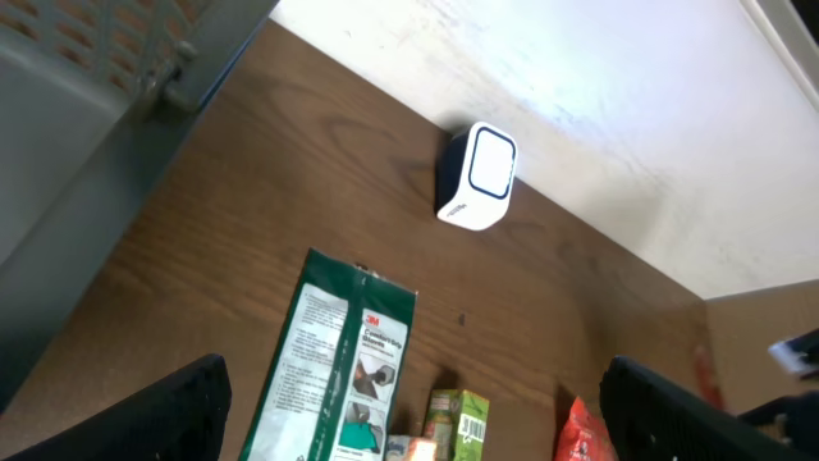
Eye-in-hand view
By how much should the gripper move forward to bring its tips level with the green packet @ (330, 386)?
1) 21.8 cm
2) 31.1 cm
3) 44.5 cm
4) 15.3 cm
1

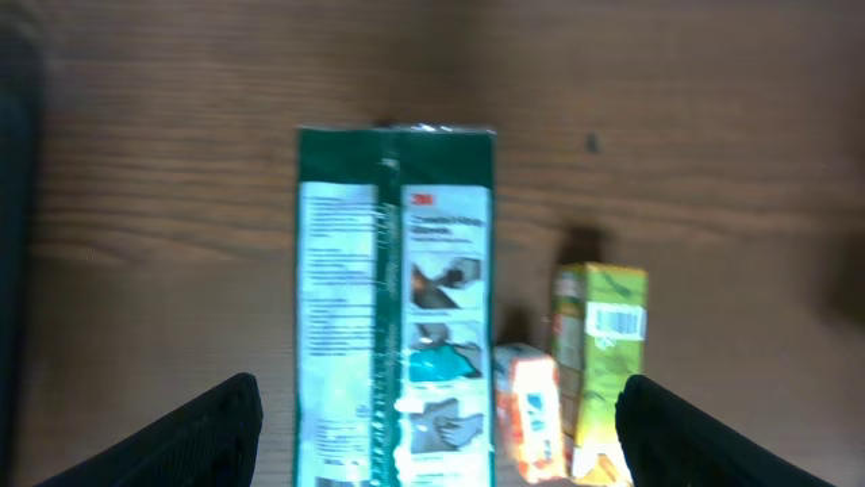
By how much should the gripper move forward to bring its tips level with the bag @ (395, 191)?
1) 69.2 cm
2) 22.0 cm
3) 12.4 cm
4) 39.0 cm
2

